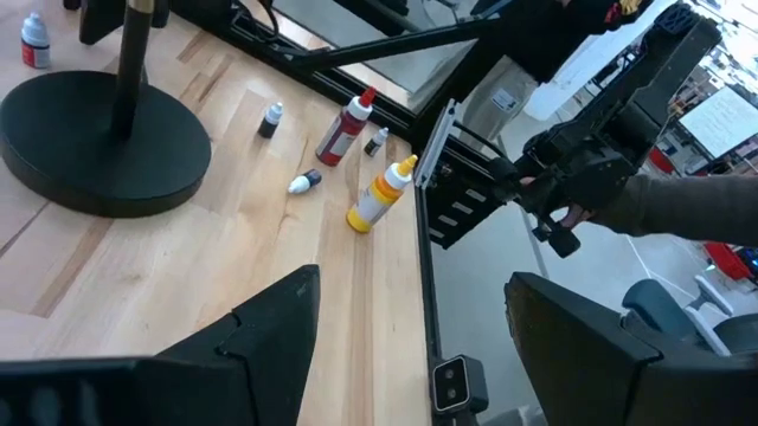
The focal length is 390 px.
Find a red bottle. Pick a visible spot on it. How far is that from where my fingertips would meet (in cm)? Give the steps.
Where the fingertips would meet: pixel (417, 283), depth ≈ 11.0 cm
Red bottle: pixel (345, 128), depth ≈ 46.9 cm
Forward = object depth - fingertip depth = 46.9 - 11.0 = 35.9 cm
Right of the fingertips ≈ -5.5 cm
Down from the fingertips ≈ -12.7 cm
Total distance = sqrt(forward^2 + right^2 + down^2) = sqrt(35.9^2 + (-5.5)^2 + (-12.7)^2) = 38.5 cm
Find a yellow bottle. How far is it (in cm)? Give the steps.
Location: (379, 197)
Edges: (373, 181), (394, 201)
Span in the image = sqrt((394 - 373)^2 + (201 - 181)^2) = 29 px
Real span ≈ 3.3 cm
Distance from the camera = focal length * real span / span in the image = 390 * 3.3 / 29 = 44.4 cm
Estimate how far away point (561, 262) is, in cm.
273.9
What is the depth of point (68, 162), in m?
0.290
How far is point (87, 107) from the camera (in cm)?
32.7
